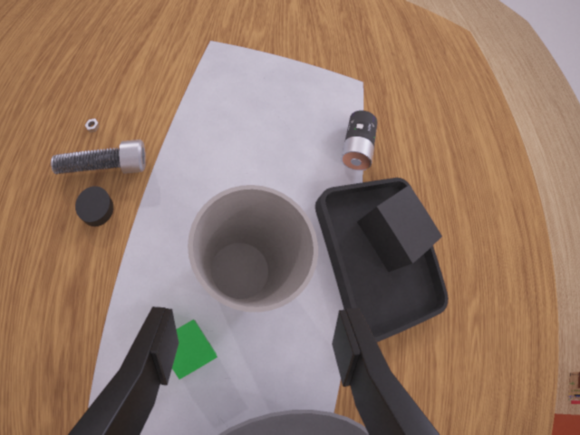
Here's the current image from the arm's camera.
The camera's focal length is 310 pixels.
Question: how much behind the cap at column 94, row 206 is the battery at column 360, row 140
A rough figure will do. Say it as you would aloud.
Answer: seventy-two millimetres

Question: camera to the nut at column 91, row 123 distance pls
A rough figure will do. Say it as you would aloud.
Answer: two hundred seventy millimetres

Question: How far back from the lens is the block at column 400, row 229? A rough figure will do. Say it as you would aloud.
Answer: two hundred sixty-six millimetres

